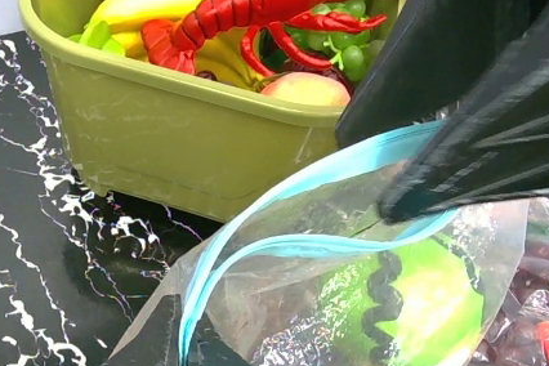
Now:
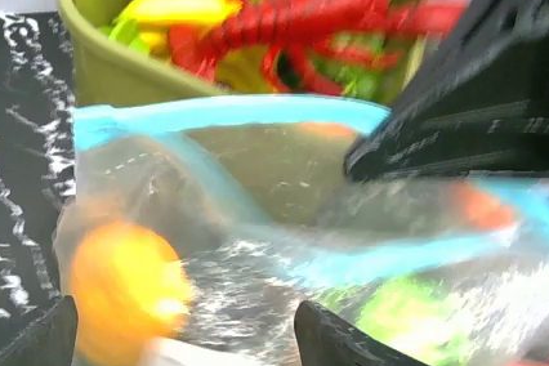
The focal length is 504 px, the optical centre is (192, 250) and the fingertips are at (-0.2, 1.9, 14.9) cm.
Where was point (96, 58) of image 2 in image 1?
[71, 68]
